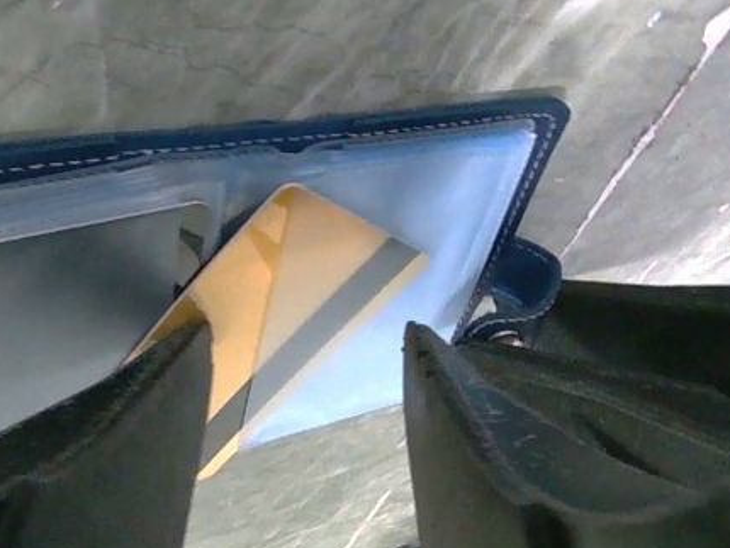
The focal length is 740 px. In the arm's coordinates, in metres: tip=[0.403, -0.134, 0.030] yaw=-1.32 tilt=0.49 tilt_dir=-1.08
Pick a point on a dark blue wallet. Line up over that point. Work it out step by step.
Dark blue wallet: pixel (426, 167)
Where the gripper would land: (279, 297)
Offset right in the image ~ 0.035 m
Offset up in the image ~ 0.022 m
Image right, in the arm's axes = (cos(yaw), sin(yaw)) = (cos(-1.32), sin(-1.32)) = (0.248, -0.969)
Image up, in the arm's axes = (-sin(yaw), cos(yaw)) = (0.969, 0.248)
Move = offset right * image right + offset up * image up = 0.035 * (0.248, -0.969) + 0.022 * (0.969, 0.248) = (0.030, -0.028) m
New position = tip + move = (0.403, -0.134) + (0.030, -0.028) = (0.433, -0.162) m
Distance to move = sqrt(0.030**2 + (-0.028)**2) = 0.041 m
Lined up already (within 0.02 m)? 0.041 >= 0.02, so no
